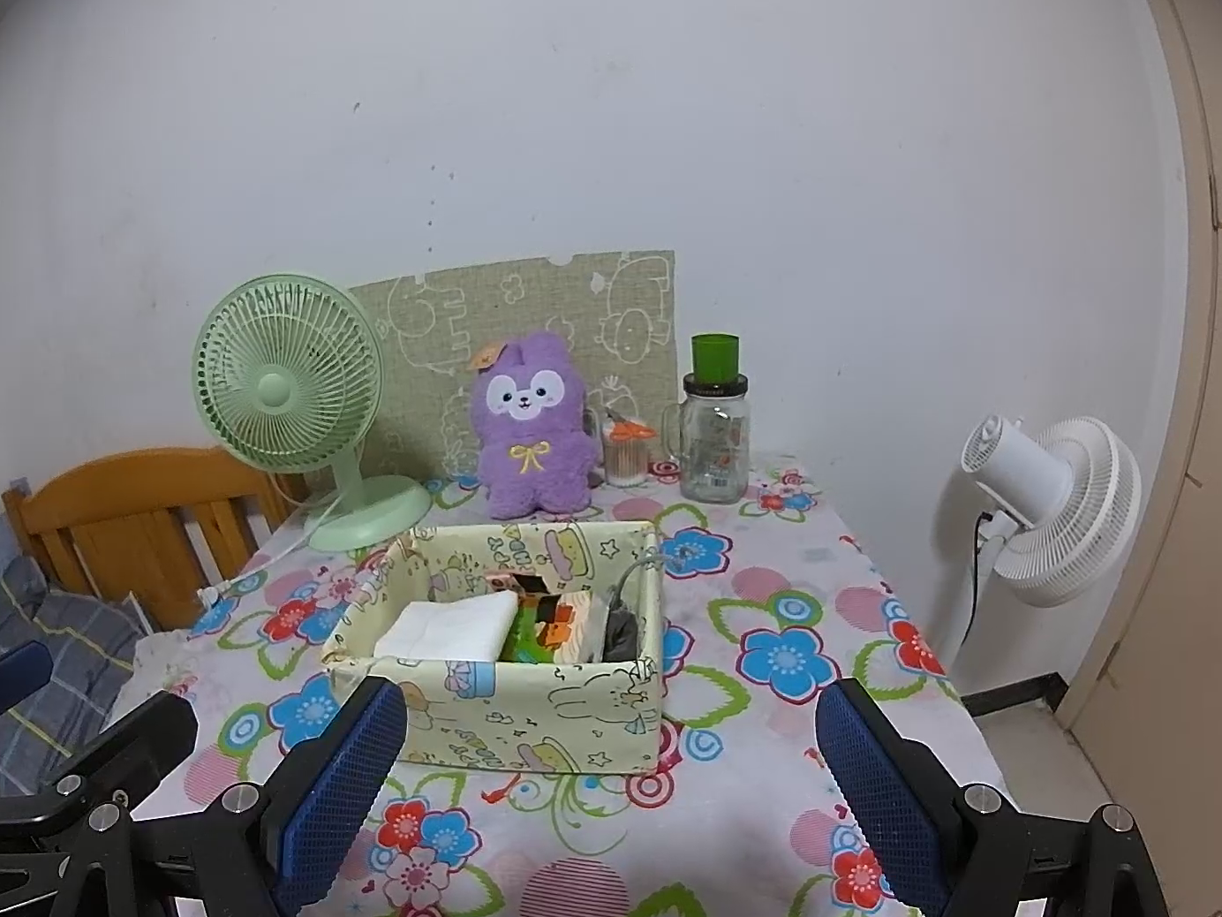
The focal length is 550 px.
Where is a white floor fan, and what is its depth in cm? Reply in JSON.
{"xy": [1047, 503], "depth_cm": 55.3}
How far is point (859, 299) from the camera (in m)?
0.625
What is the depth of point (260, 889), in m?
0.049
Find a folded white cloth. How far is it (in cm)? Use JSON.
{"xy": [448, 625], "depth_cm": 32.4}
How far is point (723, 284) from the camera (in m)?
0.623
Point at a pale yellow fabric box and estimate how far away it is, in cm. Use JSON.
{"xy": [526, 716], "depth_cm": 28.2}
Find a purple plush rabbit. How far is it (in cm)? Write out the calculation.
Location: (535, 428)
Edges: (475, 431), (584, 420)
Size in the image = √((584 − 475)² + (431 − 420)²) = 110 px
Physical size ≈ 12.7 cm
Depth = focal length × physical size / size in the image = 550 × 12.7 / 110 = 63.5 cm
